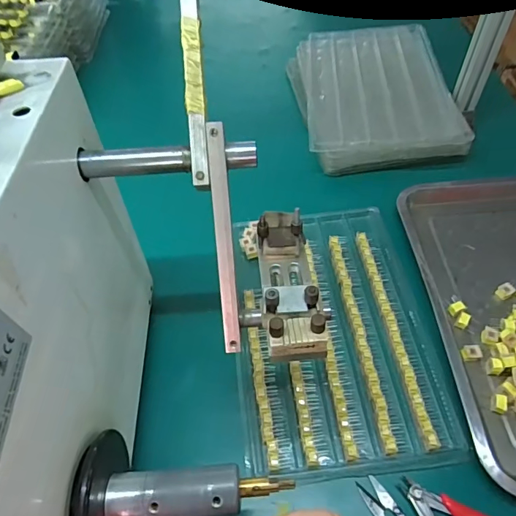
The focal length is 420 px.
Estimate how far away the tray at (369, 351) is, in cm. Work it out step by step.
Endpoints: (350, 210), (350, 477)
Physical span ≈ 30.6 cm
Apparent span = 477 − 210 = 267 px
Depth = focal length × physical span / apparent span = 420 × 30.6 / 267 = 48.1 cm
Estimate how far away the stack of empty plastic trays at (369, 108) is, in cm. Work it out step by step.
Endpoints: (308, 145), (467, 120)
Physical span ≈ 26.6 cm
Apparent span = √((467 − 308)² + (145 − 120)²) = 161 px
Depth = focal length × physical span / apparent span = 420 × 26.6 / 161 = 69.4 cm
